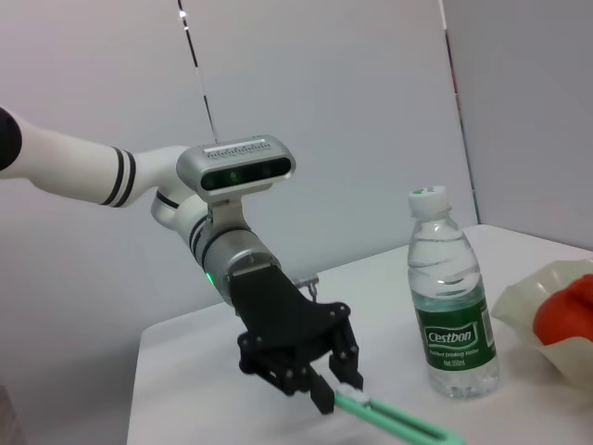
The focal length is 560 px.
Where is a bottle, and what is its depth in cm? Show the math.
Pixel: (443, 269)
Opposite edges: (425, 188), (470, 398)
Span in pixels = sqrt((470 - 425)**2 + (398 - 188)**2) = 215 px
Physical span ~ 17.8 cm
Distance from the camera = focal length * physical span / span in pixels = 560 * 17.8 / 215 = 46.4 cm
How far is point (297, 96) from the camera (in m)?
0.869
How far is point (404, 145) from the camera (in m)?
0.919
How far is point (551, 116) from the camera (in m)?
0.725
